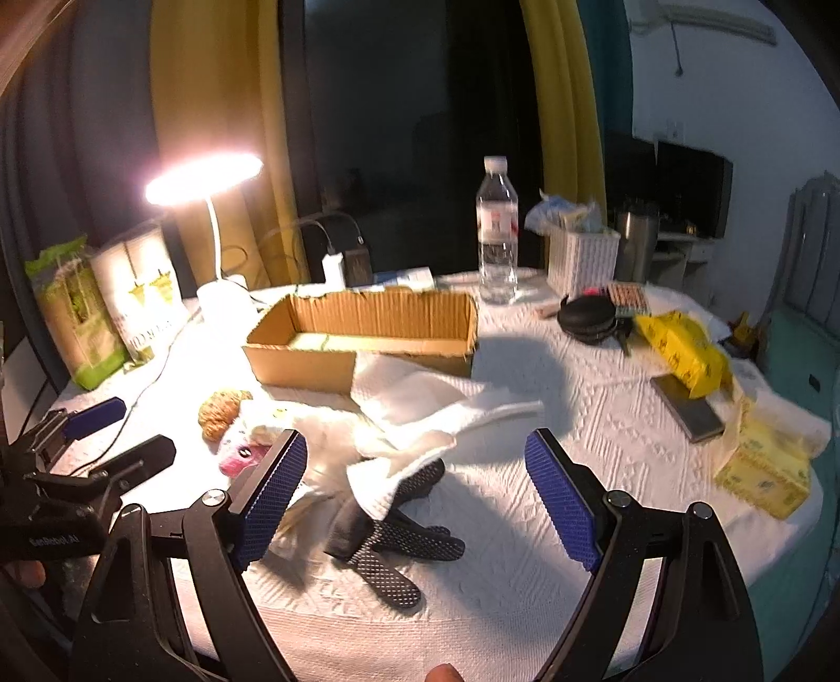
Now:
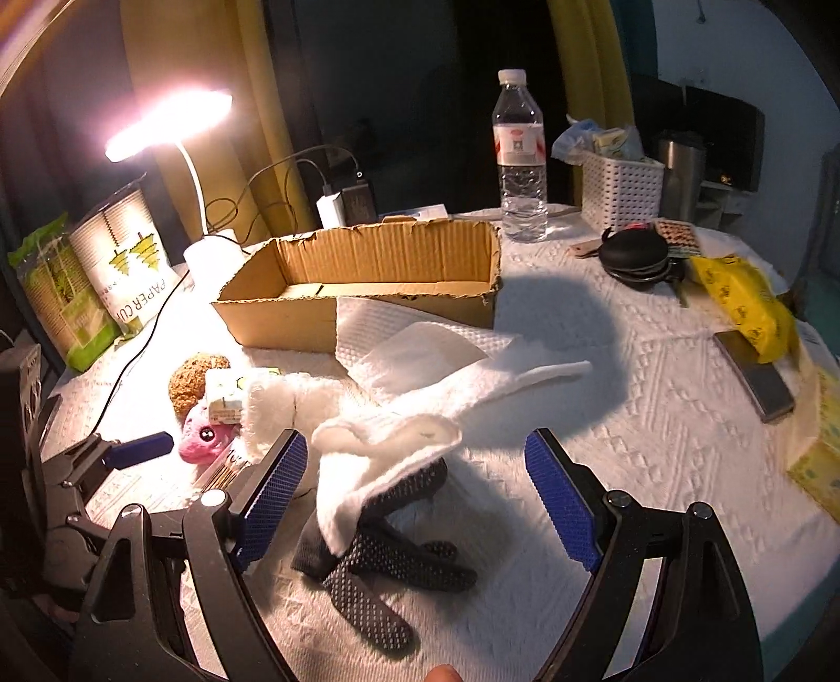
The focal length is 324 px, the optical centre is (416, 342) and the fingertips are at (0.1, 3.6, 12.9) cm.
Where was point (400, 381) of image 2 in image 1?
[402, 415]
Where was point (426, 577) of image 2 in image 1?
[428, 551]
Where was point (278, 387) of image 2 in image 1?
[311, 417]
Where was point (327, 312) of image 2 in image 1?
[348, 362]
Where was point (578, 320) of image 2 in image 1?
[537, 371]
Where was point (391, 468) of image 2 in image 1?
[403, 469]
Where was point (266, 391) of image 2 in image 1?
[303, 420]
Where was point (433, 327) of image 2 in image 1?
[427, 376]
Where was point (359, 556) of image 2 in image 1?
[380, 536]
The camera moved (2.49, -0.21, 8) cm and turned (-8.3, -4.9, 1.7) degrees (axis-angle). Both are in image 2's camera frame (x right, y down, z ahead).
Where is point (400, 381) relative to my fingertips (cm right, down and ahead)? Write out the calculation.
Same point in image 1: (402, 415)
Lens distortion: small
Without the rotation = (402, 415) rotated by (8.3, 4.9, -1.7) degrees = (431, 367)
Shift in x = 431 - 400 = 31 px
Pixels from centre = 431 - 416 = 15 px
Depth = (focal length * move right - pixels from centre * move ahead) / shift = (324 * 2.49 - 15 * 8) / 31 = (806.76 - 120) / 31 = 686.76 / 31 = 22.2 cm
Right of the camera = (x - centre x) * depth / focal length = (400 - 416) * 22.2 / 324 = -1.1 cm
Down from the camera = (y - centre y) * depth / focal length = (381 - 342) * 22.2 / 324 = 2.7 cm
Offset = (right, down, depth) - fingertips = (-1.1, 2.7, 22.2) - (0.1, 3.6, 12.9) = (-1.2, -0.9, 9.3) cm
Is that point where the fingertips would close? no
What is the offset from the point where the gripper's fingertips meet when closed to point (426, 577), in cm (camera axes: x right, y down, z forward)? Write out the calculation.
Same point in image 1: (428, 551)
Lens distortion: too large to triangulate
Depth by eye ~ 12.7 cm
Right of the camera ~ 0.5 cm
Down from the camera ~ 11.4 cm
Offset = (right, down, depth) - fingertips = (0.5, 11.4, 12.7) - (0.1, 3.6, 12.9) = (0.4, 7.8, -0.2) cm
Is that point where the fingertips would close? no
